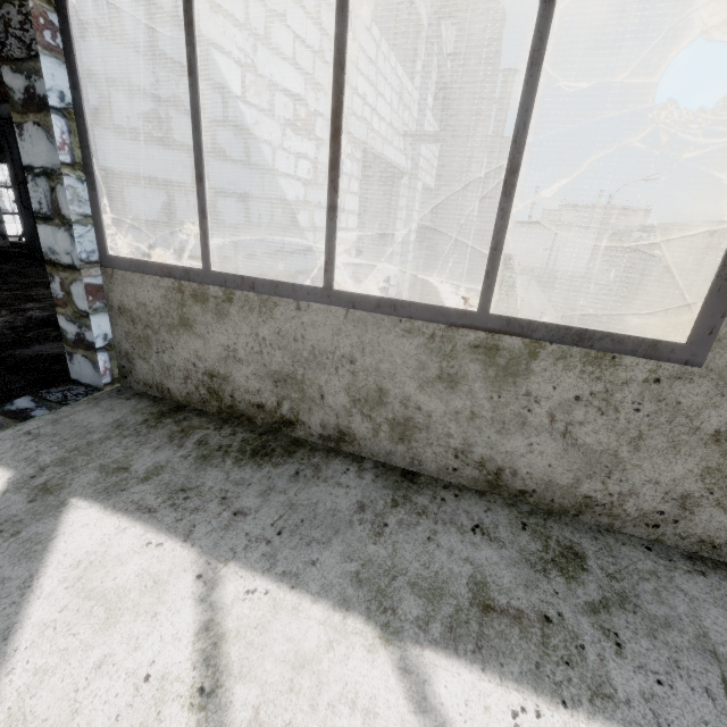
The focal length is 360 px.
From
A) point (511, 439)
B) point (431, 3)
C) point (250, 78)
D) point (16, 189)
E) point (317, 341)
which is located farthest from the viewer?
point (431, 3)

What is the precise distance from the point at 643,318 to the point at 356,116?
3652 centimetres

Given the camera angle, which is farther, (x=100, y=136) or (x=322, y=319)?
(x=100, y=136)

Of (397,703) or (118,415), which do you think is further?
(118,415)

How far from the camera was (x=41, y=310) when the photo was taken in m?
3.85

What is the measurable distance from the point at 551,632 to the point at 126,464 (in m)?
1.88

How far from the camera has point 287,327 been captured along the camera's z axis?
6.15 feet

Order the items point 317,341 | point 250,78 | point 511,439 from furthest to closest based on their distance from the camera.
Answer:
1. point 250,78
2. point 317,341
3. point 511,439

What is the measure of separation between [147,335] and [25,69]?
139 cm

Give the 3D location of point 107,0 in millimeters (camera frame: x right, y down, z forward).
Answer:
(-1376, -1949, 1952)

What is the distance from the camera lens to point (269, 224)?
3691 millimetres

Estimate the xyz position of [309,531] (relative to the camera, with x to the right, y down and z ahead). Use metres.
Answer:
(-0.22, 0.68, 1.47)

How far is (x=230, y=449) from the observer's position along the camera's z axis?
193 centimetres

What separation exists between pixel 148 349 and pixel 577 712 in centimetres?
254

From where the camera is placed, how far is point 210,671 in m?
1.00

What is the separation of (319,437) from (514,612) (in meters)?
1.18

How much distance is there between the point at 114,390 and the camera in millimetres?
2414

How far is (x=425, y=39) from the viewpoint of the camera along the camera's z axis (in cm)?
727

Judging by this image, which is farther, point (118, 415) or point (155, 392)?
point (155, 392)

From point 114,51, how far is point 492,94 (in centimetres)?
1073

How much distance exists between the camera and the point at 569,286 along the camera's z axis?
4888 cm

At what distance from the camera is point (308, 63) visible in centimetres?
376

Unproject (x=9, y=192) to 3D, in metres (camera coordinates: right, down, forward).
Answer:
(-33.31, -16.09, 34.22)
